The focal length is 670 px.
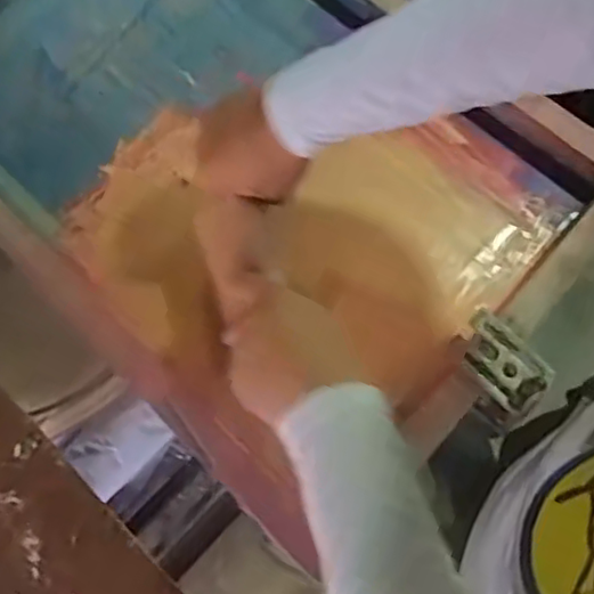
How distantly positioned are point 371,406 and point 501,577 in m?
0.15

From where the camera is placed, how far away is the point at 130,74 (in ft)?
2.16

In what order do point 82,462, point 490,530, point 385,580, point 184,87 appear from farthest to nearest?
point 82,462 > point 184,87 > point 490,530 > point 385,580

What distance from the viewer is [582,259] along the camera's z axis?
0.57 meters

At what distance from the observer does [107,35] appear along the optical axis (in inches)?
26.90

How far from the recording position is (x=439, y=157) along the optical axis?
25.50 inches

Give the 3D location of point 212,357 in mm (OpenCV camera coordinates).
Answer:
(-75, 51, 596)

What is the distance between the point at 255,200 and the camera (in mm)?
528

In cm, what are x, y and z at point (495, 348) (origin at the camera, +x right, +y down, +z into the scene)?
(16.3, 4.0, 56.9)

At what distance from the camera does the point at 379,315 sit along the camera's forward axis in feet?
2.02

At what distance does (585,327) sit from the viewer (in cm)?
162.1

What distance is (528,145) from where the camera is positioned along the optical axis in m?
0.64

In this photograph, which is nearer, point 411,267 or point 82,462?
point 411,267

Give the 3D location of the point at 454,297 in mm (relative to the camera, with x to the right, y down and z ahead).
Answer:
(144, -2, 625)

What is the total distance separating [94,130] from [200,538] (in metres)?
0.46

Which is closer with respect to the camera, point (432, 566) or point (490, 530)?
point (432, 566)

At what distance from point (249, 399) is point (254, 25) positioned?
0.42 metres

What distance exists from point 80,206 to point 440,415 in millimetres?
377

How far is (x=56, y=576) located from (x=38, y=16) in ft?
1.79

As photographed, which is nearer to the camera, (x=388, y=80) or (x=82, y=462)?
(x=388, y=80)

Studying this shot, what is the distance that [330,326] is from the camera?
1.636 ft

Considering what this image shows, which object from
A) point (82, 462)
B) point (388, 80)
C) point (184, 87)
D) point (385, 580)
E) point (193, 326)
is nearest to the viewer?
point (385, 580)

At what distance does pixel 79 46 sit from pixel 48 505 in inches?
17.87
